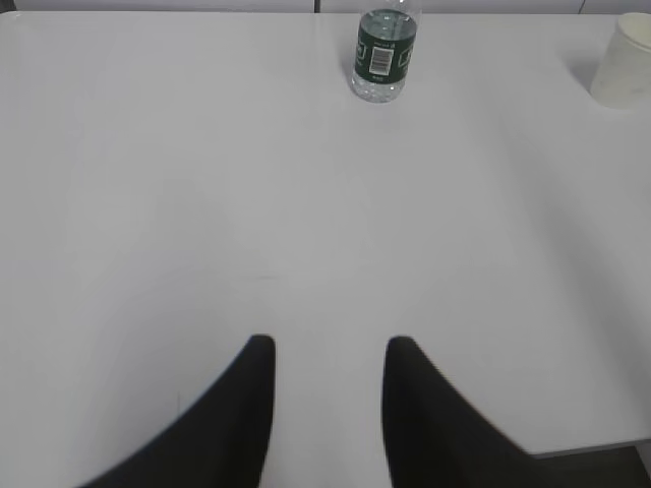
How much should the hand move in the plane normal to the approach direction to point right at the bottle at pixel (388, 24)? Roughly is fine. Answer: In the gripper's frame, pointing the fingers straight at the bottle at pixel (388, 24) calls for a shift of 0.06 metres right and 0.08 metres up.
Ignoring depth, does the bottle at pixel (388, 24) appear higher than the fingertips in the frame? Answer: Yes.
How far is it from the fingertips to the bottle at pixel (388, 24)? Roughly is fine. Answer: Measured from the fingertips, the bottle at pixel (388, 24) is 0.45 metres away.
